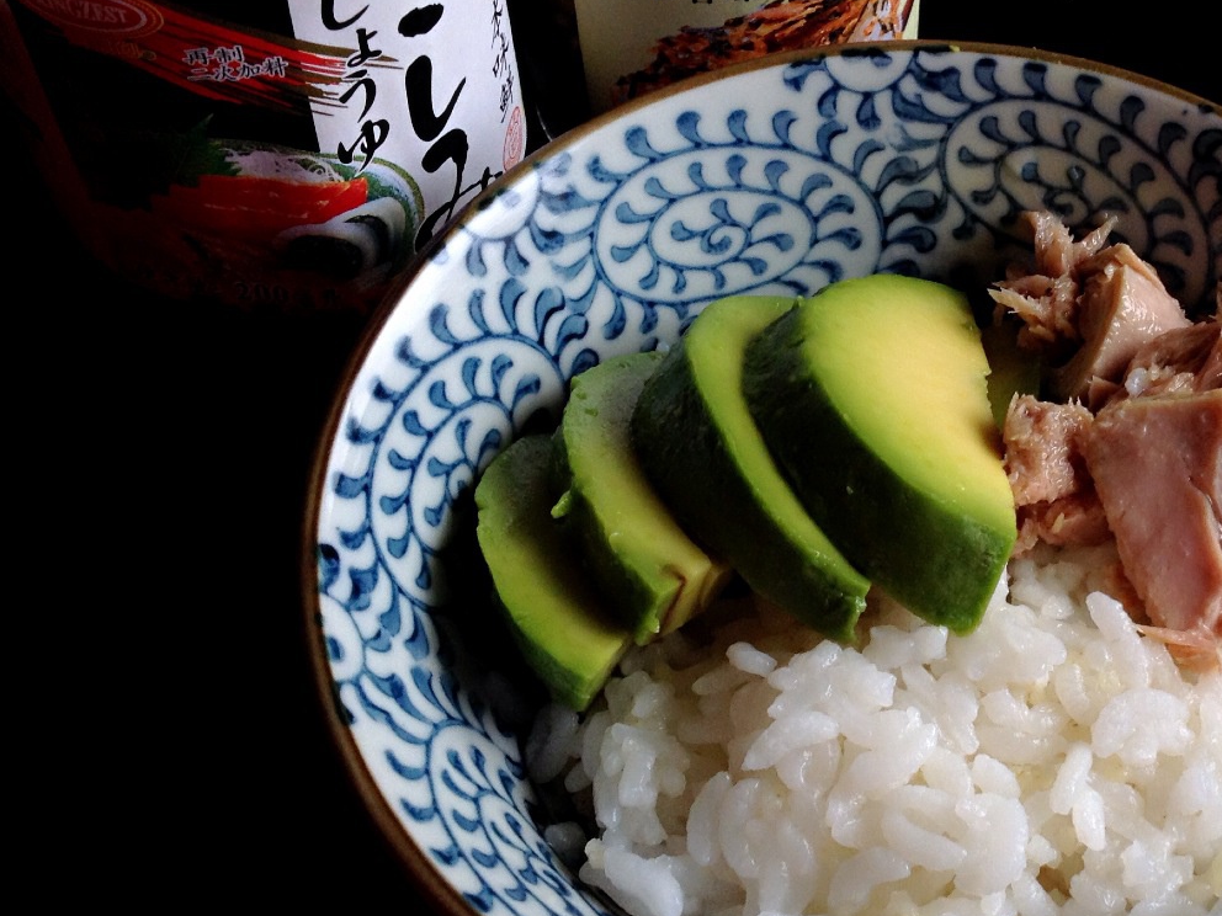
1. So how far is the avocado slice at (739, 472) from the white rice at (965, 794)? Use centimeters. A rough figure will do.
5 cm.
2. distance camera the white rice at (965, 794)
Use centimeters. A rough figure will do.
30 cm.
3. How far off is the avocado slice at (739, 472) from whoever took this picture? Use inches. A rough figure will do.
12 in.
